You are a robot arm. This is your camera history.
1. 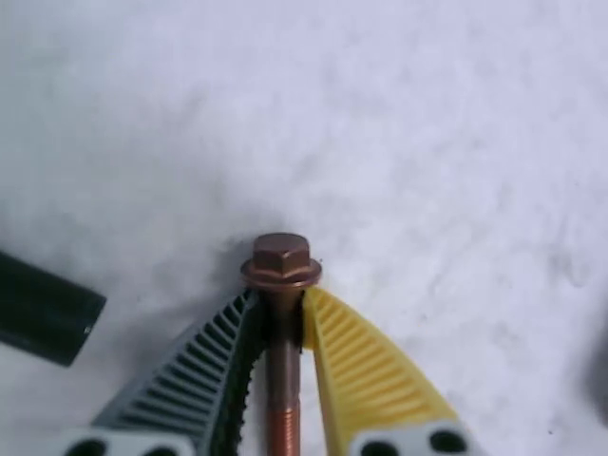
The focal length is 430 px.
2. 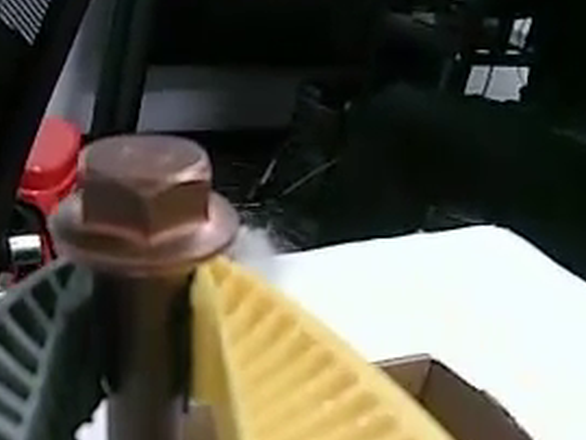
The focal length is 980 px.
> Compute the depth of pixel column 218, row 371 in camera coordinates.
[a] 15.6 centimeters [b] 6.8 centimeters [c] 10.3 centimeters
[c] 10.3 centimeters
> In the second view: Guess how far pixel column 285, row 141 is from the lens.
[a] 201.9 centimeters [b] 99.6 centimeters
[a] 201.9 centimeters
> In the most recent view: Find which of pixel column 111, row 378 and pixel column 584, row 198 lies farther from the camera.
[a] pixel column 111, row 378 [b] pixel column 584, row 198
[b] pixel column 584, row 198
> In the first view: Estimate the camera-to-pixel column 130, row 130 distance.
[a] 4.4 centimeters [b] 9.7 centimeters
[b] 9.7 centimeters
